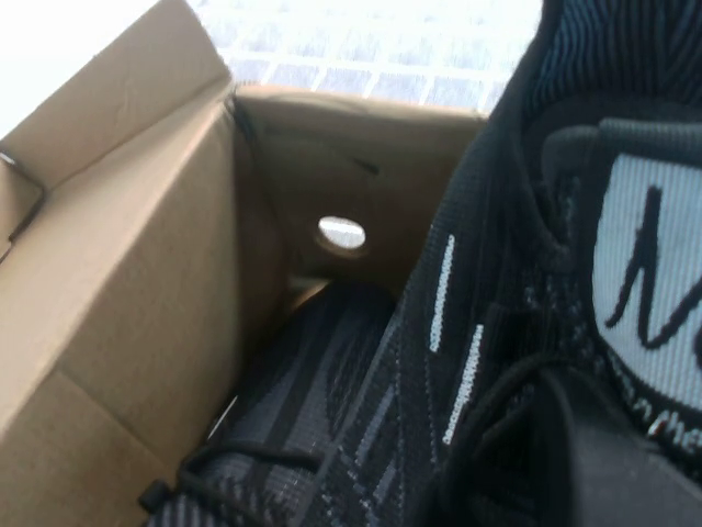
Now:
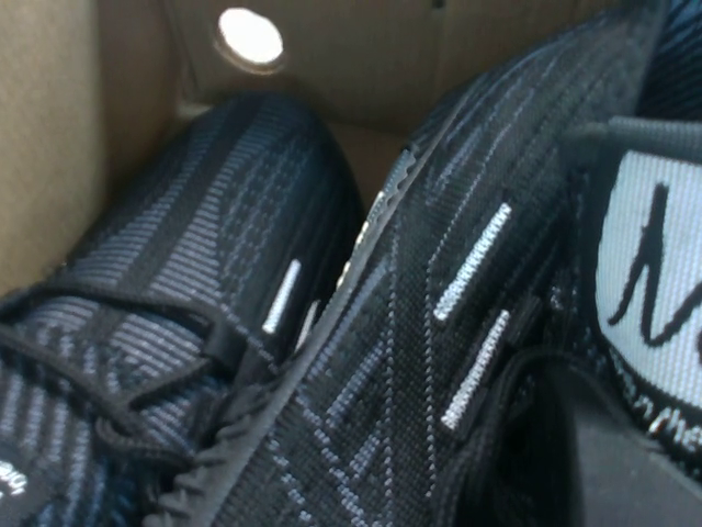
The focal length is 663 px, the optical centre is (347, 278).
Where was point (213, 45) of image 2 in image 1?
[315, 240]
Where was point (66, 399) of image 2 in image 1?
[241, 526]
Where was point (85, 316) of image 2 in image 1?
[246, 468]
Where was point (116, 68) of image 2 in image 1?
[249, 269]
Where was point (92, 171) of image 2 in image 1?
[234, 343]
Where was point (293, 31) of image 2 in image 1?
[372, 231]
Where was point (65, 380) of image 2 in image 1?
[239, 516]
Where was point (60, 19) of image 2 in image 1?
[216, 250]
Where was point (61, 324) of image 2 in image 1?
[233, 475]
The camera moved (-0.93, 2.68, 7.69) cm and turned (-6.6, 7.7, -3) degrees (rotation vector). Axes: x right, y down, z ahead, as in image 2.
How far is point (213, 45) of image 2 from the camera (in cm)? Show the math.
Same point in image 1: (315, 240)
Lens distortion: small
With the camera's turn undone = (315, 240) rotated by (6.6, -7.7, 3) degrees = (228, 157)
Shift in y = 157 - 45 = 112 px
Pixels from centre = 157 - 278 = -121 px
Depth = (focal length * move down - pixels from centre * move ahead) / shift = (663 * 2.68 - (-121) * 7.69) / 112 = (1776.84 - (-930.49)) / 112 = 2707.33 / 112 = 24.2 cm
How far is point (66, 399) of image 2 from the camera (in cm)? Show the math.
Same point in image 1: (241, 526)
Lens distortion: small
With the camera's turn undone = (241, 526) rotated by (6.6, -7.7, 3) degrees = (142, 440)
Shift in x = 142 - 66 = 76 px
Pixels from centre = 142 - 347 = -205 px
Depth = (focal length * move right - pixels from centre * move ahead) / shift = (663 * (-0.93) - (-205) * 7.69) / 76 = (-616.59 - (-1576.45)) / 76 = 959.86 / 76 = 12.6 cm
